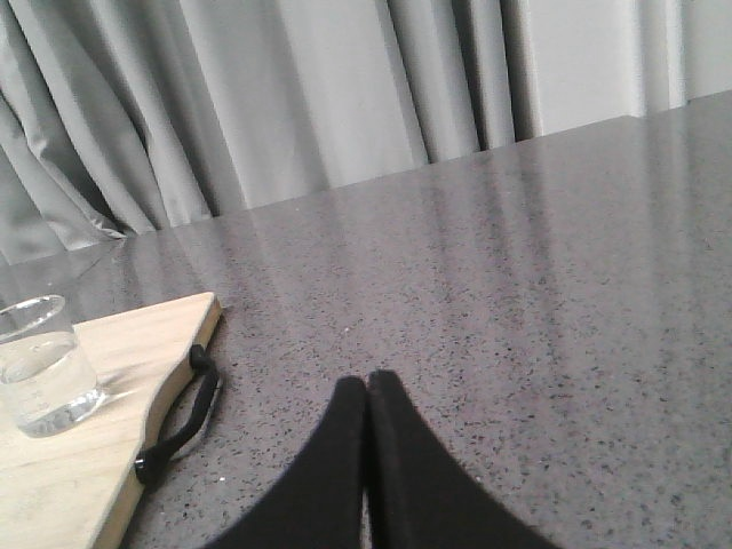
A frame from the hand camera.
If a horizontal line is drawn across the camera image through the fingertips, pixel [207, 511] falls below it.
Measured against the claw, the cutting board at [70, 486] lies left.
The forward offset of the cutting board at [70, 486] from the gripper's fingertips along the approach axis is 0.101 m.
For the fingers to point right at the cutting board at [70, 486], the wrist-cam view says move down.
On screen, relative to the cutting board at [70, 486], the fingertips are higher.
